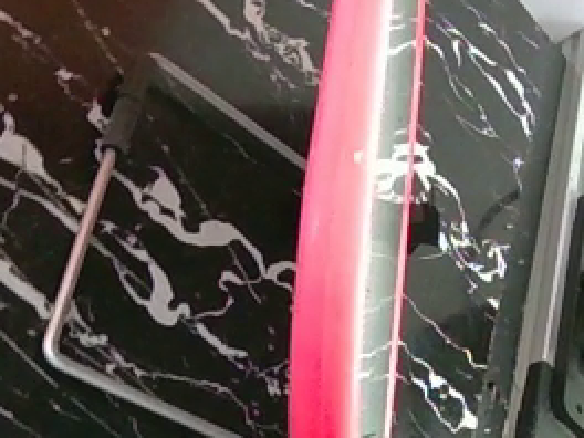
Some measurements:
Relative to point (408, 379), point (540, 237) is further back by 14 cm.
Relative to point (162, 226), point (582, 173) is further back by 27 cm.
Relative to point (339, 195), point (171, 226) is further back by 27 cm.
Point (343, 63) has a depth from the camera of 9 cm.
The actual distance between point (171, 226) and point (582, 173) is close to 38 cm.
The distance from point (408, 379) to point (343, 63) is 34 cm.
